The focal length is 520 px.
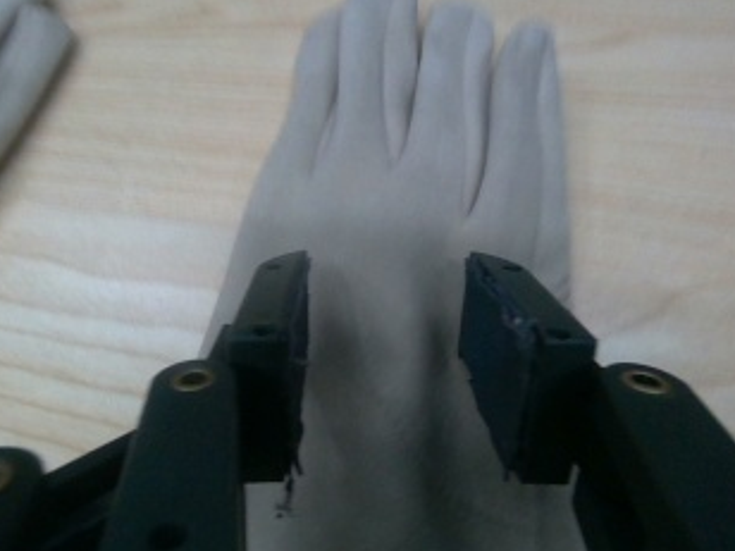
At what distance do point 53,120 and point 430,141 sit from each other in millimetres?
123

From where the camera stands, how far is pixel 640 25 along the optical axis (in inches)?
7.28

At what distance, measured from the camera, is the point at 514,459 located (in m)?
0.07

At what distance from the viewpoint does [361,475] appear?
89 mm

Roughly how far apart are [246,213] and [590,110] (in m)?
0.11

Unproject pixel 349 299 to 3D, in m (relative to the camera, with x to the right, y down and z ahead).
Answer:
(-0.004, 0.005, 0.104)

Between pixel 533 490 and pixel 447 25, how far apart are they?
12.8 centimetres

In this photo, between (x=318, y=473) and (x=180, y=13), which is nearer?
(x=318, y=473)

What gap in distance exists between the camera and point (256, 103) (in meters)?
0.17

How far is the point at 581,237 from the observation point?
0.462ft

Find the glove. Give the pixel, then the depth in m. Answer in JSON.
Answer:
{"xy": [404, 227], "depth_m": 0.109}

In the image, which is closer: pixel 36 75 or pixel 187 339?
pixel 187 339

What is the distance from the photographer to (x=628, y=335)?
4.99 inches

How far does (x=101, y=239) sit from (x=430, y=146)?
92 mm

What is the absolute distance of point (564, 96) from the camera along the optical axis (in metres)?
0.17

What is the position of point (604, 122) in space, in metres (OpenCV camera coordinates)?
(0.072, -0.046, 0.161)

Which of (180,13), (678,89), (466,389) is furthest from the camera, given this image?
(180,13)

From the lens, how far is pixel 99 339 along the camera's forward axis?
4.92 inches
